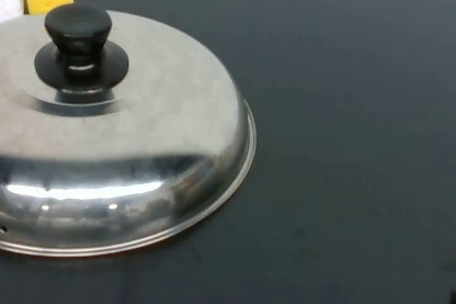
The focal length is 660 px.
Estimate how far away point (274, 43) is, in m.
0.526
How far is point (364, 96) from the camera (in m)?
0.482
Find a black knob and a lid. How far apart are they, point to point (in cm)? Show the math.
Black knob: pixel (79, 62), depth ≈ 38.2 cm
Lid: pixel (79, 144), depth ≈ 35.6 cm
Gap across the image ≈ 4.8 cm
Depth gap = 38.2 - 35.6 = 2.6 cm
Total distance = sqrt(gap across the image^2 + depth gap^2) = sqrt(4.8^2 + 2.6^2) = 5.5 cm
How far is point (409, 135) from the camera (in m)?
0.451
